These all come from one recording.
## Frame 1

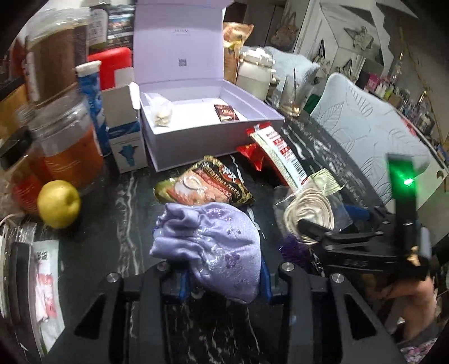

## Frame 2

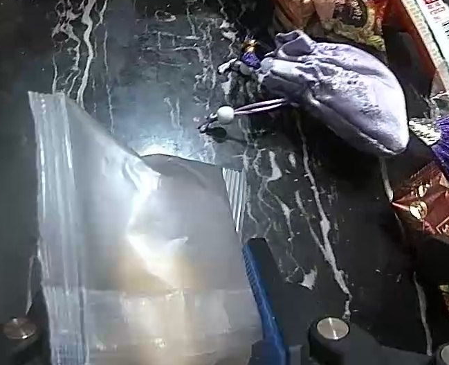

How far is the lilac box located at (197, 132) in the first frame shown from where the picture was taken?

~7.9 inches

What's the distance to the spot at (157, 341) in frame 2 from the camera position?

~3.7 inches

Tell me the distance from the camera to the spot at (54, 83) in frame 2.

~6.8 inches

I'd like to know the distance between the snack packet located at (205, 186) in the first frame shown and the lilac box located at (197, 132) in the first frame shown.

~3.2 inches

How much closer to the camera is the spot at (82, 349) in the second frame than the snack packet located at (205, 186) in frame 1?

2.9 inches

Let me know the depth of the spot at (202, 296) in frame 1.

~5.2 inches

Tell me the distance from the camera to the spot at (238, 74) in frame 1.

~15.2 inches

